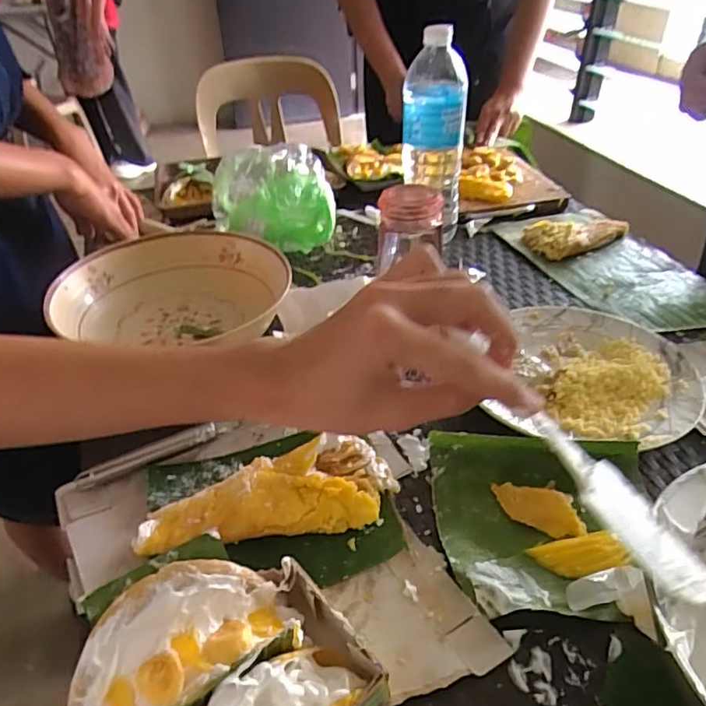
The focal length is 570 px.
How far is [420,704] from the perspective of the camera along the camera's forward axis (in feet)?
1.073

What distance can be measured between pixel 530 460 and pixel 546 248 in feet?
1.395

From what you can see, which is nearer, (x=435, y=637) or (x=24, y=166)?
(x=435, y=637)

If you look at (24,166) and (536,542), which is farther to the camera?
(24,166)

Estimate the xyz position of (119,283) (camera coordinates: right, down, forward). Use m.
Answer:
(-0.275, -0.080, 0.697)

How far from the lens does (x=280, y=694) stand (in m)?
0.301

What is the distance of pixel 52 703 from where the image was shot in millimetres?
1054

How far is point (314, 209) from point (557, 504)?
0.526 meters

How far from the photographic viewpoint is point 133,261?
70.9cm

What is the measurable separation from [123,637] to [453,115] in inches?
25.91

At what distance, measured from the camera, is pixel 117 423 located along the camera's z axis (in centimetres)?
34.6

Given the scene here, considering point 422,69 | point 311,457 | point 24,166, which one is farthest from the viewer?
point 422,69

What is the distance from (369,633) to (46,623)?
41.32 inches

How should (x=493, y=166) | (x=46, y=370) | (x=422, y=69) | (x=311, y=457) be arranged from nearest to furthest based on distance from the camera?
(x=46, y=370)
(x=311, y=457)
(x=422, y=69)
(x=493, y=166)

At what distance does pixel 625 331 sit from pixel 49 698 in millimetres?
1193

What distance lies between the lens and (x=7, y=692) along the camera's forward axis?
1061 mm

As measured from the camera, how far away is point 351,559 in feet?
1.339

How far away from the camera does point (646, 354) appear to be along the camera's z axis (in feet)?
1.866

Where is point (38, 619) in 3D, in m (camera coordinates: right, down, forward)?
(-0.631, 0.537, 1.132)

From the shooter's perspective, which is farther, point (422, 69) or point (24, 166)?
point (422, 69)

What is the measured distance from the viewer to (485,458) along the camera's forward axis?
470 millimetres

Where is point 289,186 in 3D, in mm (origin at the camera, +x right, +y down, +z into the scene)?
(-82, -215, 770)

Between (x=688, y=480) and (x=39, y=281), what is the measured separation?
77.8 cm
